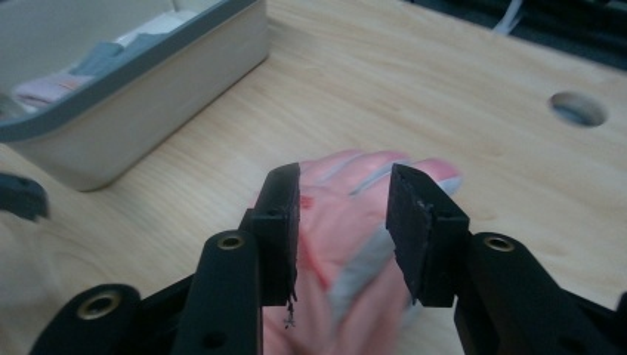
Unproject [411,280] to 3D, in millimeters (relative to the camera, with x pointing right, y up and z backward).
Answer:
(26, -27, -84)

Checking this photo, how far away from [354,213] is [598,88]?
313 mm

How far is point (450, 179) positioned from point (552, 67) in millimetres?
225

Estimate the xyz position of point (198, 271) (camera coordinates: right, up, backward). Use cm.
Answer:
(-2.2, -1.8, -6.1)

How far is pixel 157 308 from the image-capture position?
62 mm

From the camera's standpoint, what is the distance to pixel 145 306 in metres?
0.061

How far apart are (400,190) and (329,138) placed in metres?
0.206

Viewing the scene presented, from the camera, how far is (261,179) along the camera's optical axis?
272mm

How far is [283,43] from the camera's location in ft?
1.249

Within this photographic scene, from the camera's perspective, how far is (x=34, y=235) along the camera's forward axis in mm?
245

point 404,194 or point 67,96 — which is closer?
point 404,194

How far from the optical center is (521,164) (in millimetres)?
277

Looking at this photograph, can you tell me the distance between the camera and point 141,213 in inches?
10.04

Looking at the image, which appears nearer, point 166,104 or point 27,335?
point 27,335

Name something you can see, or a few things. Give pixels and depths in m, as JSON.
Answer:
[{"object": "pink glove", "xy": [348, 215], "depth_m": 0.221}]

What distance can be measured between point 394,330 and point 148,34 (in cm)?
39.2

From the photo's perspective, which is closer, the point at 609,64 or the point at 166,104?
the point at 166,104

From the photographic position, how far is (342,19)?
410mm
